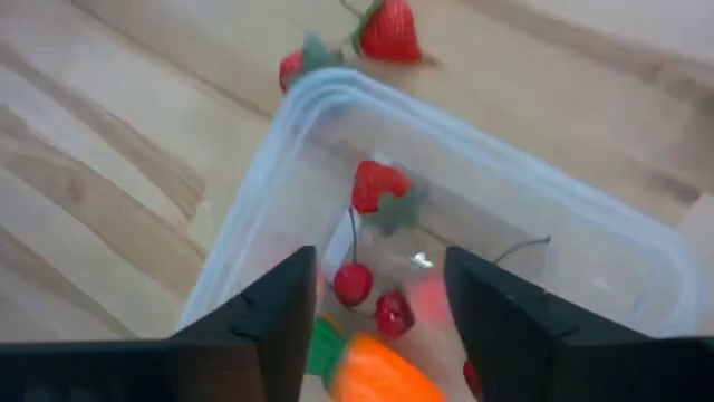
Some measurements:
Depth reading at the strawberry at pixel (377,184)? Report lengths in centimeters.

18.7

